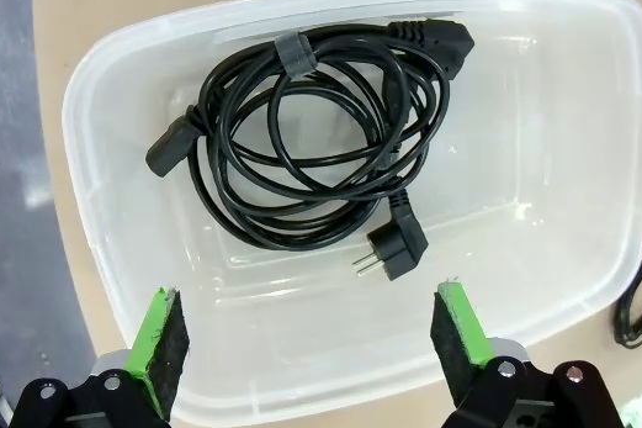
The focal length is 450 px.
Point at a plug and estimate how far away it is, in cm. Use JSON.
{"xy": [399, 243], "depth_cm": 28.6}
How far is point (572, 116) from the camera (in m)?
0.290
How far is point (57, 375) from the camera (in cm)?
128.2
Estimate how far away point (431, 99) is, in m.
0.254
